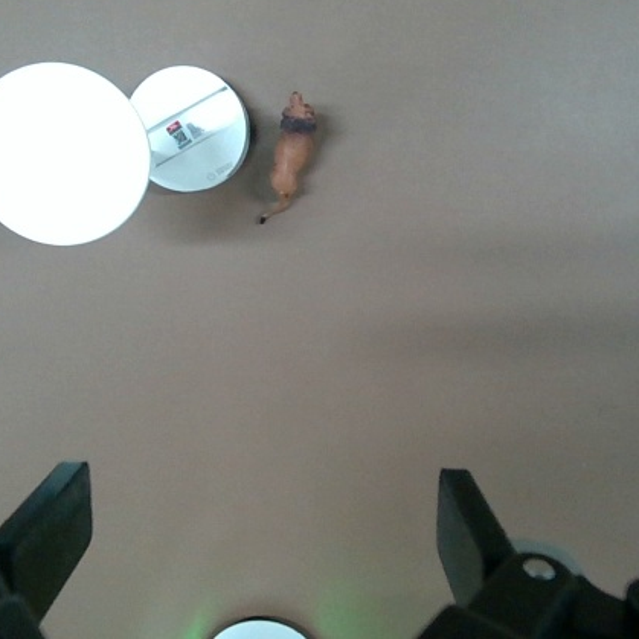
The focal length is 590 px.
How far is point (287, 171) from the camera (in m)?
0.553
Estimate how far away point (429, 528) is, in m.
0.674
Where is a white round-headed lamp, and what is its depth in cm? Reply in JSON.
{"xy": [55, 136], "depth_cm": 38.1}
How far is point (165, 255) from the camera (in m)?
0.622
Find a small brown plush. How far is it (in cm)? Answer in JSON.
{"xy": [295, 144], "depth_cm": 54.0}
